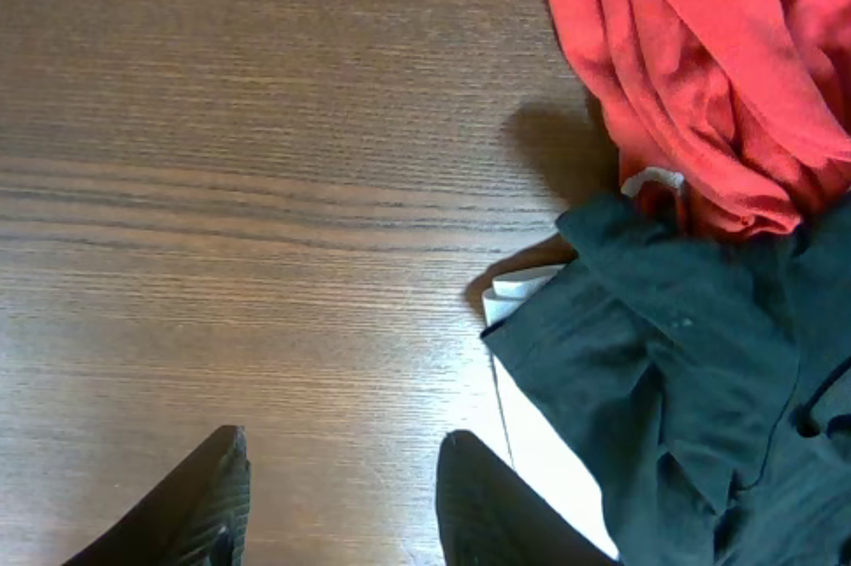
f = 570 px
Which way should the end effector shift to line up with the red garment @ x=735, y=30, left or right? Right, I think.
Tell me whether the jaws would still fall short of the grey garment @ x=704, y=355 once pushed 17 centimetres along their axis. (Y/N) N
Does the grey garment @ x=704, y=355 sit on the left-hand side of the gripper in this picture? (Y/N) N
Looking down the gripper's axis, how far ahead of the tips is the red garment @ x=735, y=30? Approx. 131 millimetres.
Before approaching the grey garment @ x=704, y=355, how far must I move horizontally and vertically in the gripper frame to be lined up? Move 138 millimetres right and 57 millimetres down.
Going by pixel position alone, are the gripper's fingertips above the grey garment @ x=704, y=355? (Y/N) N.
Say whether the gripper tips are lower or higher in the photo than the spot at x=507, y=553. The gripper tips are higher in the photo.
